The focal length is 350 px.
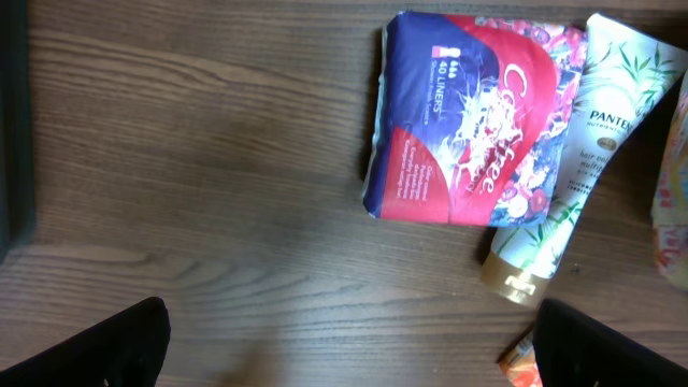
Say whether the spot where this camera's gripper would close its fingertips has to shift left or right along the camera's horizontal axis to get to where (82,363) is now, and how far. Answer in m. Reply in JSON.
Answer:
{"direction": "left", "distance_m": 0.050}

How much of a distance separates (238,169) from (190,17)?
113 mm

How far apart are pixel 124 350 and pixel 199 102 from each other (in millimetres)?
220

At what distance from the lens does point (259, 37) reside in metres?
0.25

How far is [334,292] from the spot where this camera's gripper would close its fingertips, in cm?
22.0

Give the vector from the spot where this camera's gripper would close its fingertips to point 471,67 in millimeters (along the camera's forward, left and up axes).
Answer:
(113, -77, 110)

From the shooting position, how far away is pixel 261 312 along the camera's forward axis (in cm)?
31.0

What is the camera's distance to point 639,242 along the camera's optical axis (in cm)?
30.8

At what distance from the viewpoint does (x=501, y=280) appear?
0.906 feet

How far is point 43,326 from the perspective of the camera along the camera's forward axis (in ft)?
1.00

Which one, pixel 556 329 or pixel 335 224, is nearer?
pixel 556 329

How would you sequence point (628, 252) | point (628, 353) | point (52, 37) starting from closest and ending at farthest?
point (628, 353) → point (52, 37) → point (628, 252)

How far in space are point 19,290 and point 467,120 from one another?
1.262 feet

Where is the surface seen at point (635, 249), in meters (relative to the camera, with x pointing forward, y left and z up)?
(0.310, -0.261, -0.050)

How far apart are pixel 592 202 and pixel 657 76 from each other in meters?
0.11

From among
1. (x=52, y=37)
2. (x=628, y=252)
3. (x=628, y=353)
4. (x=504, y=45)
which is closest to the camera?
(x=628, y=353)

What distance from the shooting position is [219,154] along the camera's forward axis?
27.3cm

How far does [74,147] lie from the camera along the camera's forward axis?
0.877ft

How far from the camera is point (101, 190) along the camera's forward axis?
277 mm

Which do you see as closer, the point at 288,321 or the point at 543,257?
the point at 543,257

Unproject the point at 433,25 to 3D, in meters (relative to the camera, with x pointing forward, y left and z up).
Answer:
(0.207, -0.053, 0.101)

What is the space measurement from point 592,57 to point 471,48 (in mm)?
97

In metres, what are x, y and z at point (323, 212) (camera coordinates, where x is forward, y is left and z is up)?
(0.289, 0.018, -0.015)

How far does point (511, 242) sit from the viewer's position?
0.27 meters

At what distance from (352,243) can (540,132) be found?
16.2 cm

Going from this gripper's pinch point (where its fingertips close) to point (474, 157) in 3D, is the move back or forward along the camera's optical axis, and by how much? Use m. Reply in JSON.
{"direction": "forward", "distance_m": 0.126}

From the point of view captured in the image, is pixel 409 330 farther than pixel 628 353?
Yes
